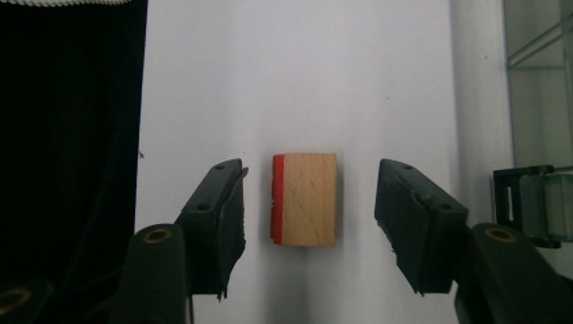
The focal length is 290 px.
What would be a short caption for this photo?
Wooden block between gripper fingers

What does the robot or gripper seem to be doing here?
Getting ready to grasp a block

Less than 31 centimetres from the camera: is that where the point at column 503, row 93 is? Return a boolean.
true

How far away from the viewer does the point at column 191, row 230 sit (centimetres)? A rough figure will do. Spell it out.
seven centimetres

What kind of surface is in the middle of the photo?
It is a plain, smooth white or pale grey surface.

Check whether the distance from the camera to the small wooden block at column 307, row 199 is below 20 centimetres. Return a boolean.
true

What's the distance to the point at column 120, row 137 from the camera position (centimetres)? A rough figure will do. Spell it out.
eighteen centimetres

